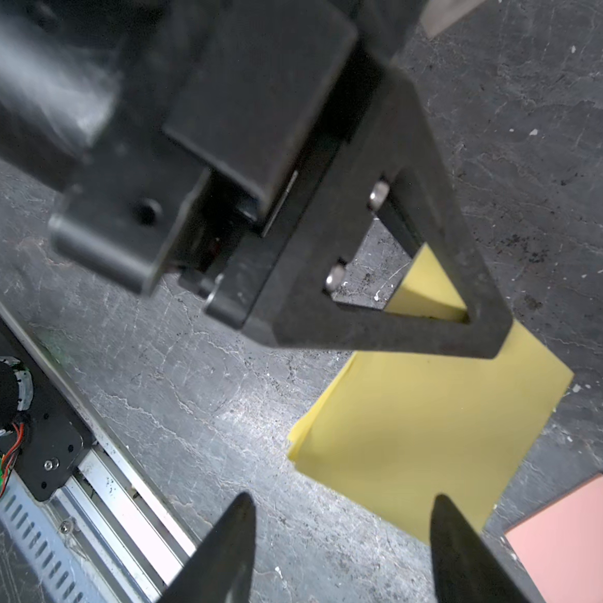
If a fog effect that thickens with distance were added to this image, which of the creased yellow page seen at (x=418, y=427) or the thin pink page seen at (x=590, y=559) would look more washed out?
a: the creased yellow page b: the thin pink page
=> b: the thin pink page
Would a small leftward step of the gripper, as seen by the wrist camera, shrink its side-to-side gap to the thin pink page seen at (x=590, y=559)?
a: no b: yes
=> a: no
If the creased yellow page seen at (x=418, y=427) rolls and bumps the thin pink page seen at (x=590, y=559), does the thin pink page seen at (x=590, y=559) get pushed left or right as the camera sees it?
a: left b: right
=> b: right
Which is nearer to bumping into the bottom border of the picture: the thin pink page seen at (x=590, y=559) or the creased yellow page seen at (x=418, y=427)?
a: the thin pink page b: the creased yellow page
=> a: the thin pink page
